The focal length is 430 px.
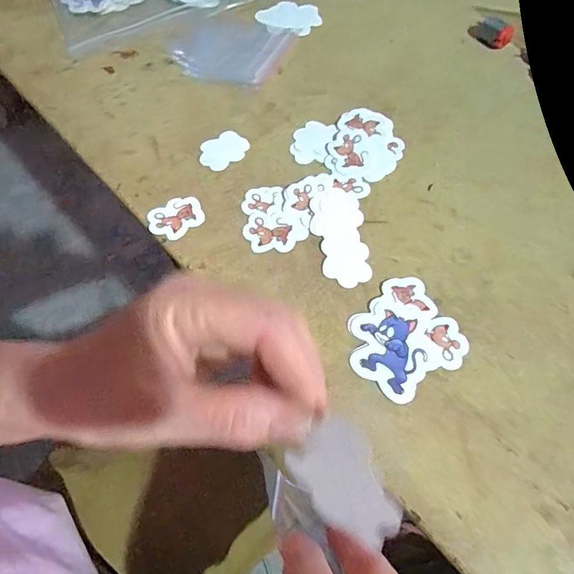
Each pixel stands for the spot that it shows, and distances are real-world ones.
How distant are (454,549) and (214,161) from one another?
310 mm

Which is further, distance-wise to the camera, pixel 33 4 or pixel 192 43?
pixel 33 4

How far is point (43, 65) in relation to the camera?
41.2cm

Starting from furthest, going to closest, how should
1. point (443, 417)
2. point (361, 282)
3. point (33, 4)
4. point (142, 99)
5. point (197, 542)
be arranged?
point (33, 4), point (142, 99), point (197, 542), point (361, 282), point (443, 417)

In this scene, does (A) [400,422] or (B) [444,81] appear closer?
(A) [400,422]

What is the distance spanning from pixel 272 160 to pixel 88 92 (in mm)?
192

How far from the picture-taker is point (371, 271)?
0.994ft

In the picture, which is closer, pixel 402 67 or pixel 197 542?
pixel 197 542

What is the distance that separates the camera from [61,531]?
0.285 m

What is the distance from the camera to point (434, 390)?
0.869 feet

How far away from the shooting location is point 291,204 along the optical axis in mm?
324

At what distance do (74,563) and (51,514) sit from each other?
1.53 inches

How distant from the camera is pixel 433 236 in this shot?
1.026 feet

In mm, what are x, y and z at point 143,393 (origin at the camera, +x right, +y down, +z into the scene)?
(-55, 41, 165)

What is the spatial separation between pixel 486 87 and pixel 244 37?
0.230m

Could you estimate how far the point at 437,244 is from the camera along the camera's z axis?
12.18 inches

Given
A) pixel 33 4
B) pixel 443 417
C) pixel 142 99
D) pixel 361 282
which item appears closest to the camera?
pixel 443 417

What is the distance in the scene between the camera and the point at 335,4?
441 mm

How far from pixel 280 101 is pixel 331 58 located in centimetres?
7.5

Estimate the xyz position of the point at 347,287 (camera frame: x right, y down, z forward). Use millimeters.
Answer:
(42, 1, 299)

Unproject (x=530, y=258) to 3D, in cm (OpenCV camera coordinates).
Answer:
(17.1, -2.0, 30.1)

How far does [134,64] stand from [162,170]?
13.3 cm

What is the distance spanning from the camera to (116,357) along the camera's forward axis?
17.1 centimetres
